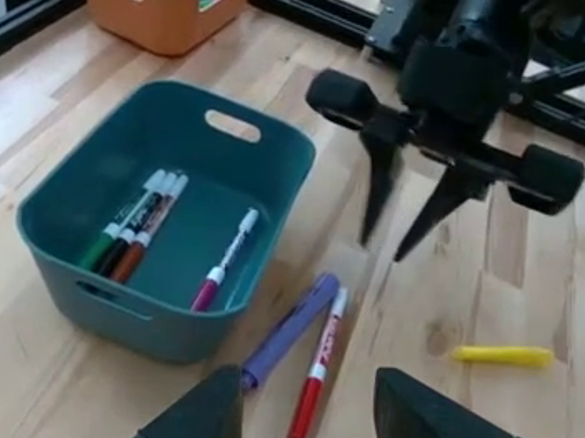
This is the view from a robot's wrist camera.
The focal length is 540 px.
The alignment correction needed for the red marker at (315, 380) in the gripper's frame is 2.1cm to the right and 12.1cm down.
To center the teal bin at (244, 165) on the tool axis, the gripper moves 3.2cm to the left and 0.7cm up.
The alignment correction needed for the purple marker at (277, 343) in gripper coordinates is 0.5cm to the left and 10.0cm down.
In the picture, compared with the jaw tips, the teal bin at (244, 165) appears higher.
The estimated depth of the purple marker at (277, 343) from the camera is 37.5cm.
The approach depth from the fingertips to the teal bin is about 37.0cm.
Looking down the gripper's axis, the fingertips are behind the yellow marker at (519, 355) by 29.0cm.
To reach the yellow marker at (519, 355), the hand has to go right.
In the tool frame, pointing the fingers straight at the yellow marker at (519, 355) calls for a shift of 18.7cm to the right and 13.1cm down.
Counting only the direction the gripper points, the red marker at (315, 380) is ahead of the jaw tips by 23.0cm.
